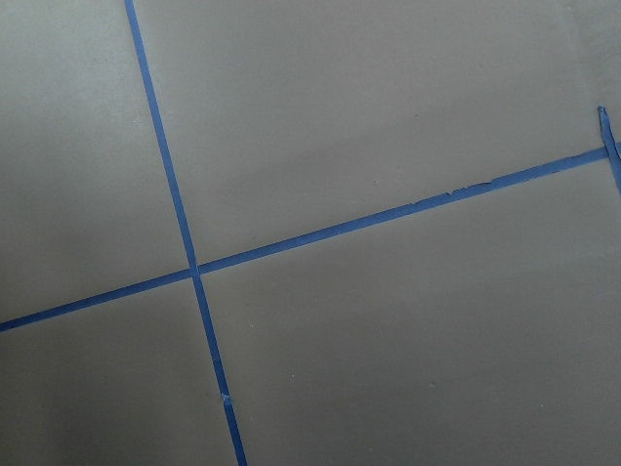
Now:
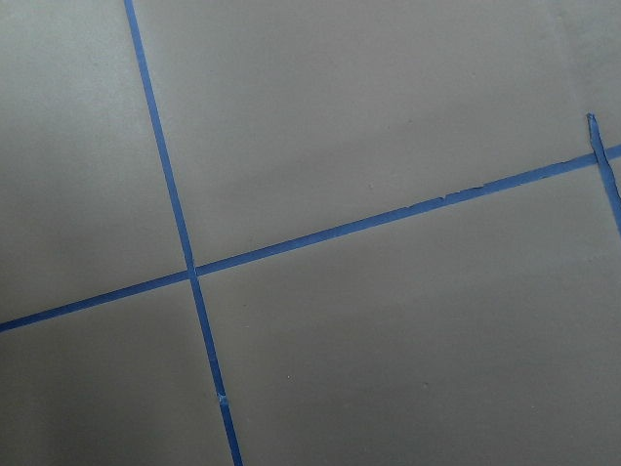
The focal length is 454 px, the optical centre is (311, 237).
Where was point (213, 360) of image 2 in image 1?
[216, 359]
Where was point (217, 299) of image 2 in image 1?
[219, 297]
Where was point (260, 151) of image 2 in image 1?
[262, 147]
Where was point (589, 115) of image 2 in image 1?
[600, 108]
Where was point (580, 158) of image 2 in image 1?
[590, 152]
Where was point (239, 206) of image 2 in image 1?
[242, 203]
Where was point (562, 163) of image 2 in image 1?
[572, 157]
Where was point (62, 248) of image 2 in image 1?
[63, 246]
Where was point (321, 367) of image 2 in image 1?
[326, 366]
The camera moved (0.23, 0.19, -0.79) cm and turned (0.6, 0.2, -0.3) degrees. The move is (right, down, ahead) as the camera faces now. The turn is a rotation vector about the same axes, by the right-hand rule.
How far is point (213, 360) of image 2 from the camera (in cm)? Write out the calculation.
Match in image 1: (216, 359)
Lens distortion: small
Corrected for the turn = (216, 359) rotated by (-0.6, -0.2, 0.3) degrees = (213, 364)
Disparity in y = 364 − 360 = 4 px, too small to triangulate
Estimated depth ≈ 47.4 cm
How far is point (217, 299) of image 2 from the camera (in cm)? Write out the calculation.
Match in image 1: (219, 297)
Lens distortion: small
Corrected for the turn = (219, 297) rotated by (-0.6, -0.2, 0.3) degrees = (217, 301)
Disparity in y = 301 − 299 = 2 px, too small to triangulate
Estimated depth ≈ 47.5 cm
